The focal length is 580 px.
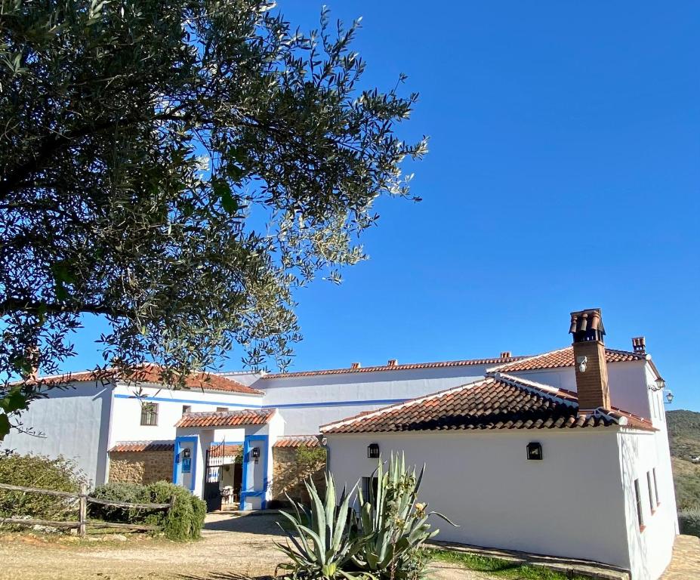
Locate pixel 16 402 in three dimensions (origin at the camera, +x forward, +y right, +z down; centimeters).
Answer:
(391, -226, 76)

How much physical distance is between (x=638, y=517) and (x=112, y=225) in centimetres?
1266

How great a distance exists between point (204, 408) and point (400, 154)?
2256 cm

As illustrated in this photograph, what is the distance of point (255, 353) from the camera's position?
21.5 feet

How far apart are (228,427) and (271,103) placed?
1757 cm

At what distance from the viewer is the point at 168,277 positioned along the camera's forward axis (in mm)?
5098

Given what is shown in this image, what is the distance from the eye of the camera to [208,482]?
68.2 ft

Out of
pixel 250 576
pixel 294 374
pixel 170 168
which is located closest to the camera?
pixel 170 168

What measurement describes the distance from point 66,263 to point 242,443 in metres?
19.7

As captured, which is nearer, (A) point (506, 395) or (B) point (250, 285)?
(B) point (250, 285)

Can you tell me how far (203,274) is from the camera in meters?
5.39

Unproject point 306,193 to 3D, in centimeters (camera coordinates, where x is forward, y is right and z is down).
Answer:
(593, -44, -99)

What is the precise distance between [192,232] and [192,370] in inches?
50.9

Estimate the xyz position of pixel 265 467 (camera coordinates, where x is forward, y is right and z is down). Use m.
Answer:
(20.17, -2.95, 6.19)

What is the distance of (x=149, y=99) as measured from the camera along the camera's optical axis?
5.35m

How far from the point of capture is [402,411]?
52.8 ft

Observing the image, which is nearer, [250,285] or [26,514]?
[250,285]

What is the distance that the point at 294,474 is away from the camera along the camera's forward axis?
19859 mm

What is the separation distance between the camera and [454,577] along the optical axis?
401 inches

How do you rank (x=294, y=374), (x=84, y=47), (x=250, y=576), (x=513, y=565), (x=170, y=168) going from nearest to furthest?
(x=84, y=47), (x=170, y=168), (x=250, y=576), (x=513, y=565), (x=294, y=374)

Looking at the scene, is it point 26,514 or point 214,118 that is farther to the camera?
point 26,514

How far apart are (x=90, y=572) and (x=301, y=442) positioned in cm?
1155

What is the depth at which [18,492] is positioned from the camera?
1396cm
